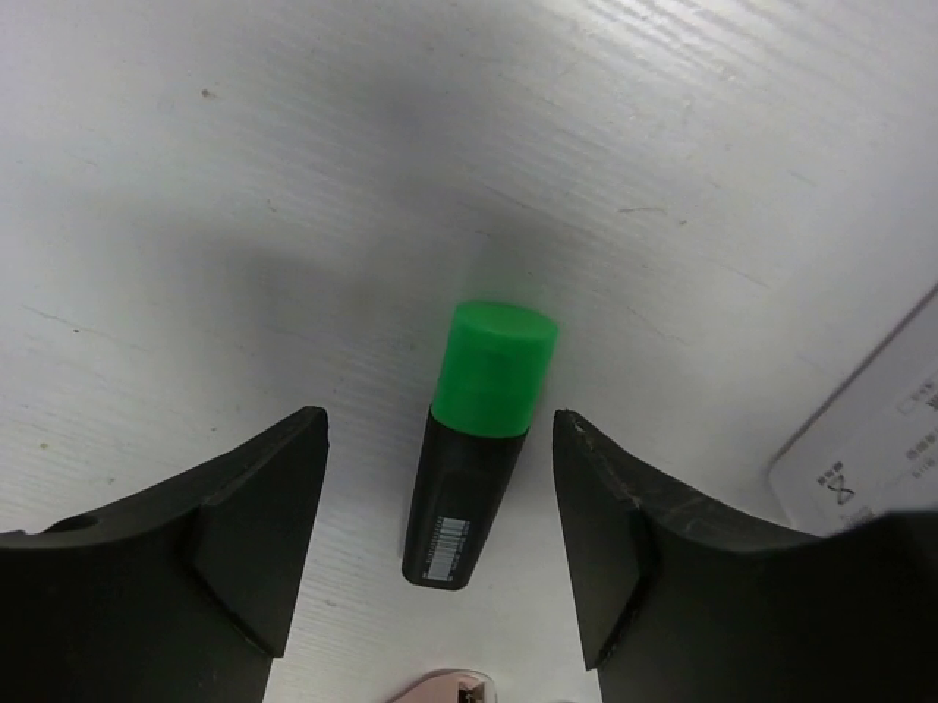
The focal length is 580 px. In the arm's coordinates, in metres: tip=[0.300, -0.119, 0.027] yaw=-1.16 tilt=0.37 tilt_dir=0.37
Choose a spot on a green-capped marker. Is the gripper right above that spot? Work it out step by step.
Green-capped marker: pixel (469, 454)
Going straight down, the gripper lands at: (437, 415)
Gap right in the picture ~ 0.009 m
Gap up in the picture ~ -0.012 m
Picture right, in the arm's axes = (cos(yaw), sin(yaw)) = (cos(-1.16), sin(-1.16)) = (0.399, -0.917)
Picture up, in the arm's axes = (-sin(yaw), cos(yaw)) = (0.917, 0.399)
Move = gap right * picture right + gap up * picture up = 0.009 * (0.399, -0.917) + (-0.012) * (0.917, 0.399) = (-0.007, -0.013) m
Goal = tip + move = (0.300, -0.119) + (-0.007, -0.013) = (0.293, -0.132) m
Length of the move = sqrt((-0.007)**2 + (-0.013)**2) = 0.015 m
Lined up (within 0.02 m)? 0.015 < 0.02, so yes
